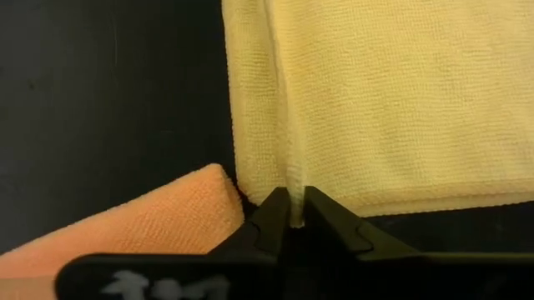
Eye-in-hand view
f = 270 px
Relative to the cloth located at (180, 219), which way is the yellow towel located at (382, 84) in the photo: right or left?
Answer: right
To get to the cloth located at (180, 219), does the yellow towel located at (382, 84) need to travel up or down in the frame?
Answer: down
